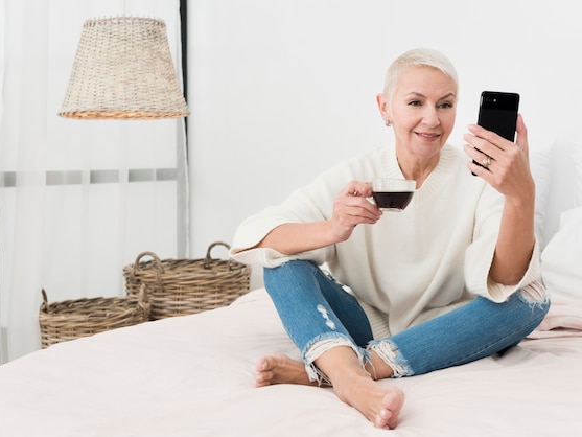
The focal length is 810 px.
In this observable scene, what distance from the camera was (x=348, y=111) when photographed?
3426mm

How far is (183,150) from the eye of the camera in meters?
3.89

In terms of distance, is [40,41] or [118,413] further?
[40,41]

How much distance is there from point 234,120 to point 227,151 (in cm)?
15

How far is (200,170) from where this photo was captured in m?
3.99

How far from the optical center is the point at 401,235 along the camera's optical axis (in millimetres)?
1938

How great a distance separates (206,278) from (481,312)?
160 cm

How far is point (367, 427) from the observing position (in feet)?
4.31

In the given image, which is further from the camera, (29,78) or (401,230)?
(29,78)

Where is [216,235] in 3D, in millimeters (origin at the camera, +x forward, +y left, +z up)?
(3974, 366, -85)

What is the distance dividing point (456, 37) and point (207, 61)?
1335 millimetres

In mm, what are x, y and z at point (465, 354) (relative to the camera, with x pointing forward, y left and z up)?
(1676, -363, -284)

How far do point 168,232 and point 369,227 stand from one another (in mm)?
2078

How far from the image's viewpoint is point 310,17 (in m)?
3.50

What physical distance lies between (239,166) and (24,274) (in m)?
1.22

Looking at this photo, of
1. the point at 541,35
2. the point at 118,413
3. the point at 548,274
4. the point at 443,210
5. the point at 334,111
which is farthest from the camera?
the point at 334,111

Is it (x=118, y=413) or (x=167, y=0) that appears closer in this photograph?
(x=118, y=413)

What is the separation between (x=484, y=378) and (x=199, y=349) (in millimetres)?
617

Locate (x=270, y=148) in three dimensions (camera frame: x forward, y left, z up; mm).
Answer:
(3719, 96, 321)

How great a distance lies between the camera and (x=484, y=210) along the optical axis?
1867 millimetres

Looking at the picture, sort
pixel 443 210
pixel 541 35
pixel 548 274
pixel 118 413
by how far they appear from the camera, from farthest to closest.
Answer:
pixel 541 35 → pixel 548 274 → pixel 443 210 → pixel 118 413

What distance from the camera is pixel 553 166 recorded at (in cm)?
286

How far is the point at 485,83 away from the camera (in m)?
3.00
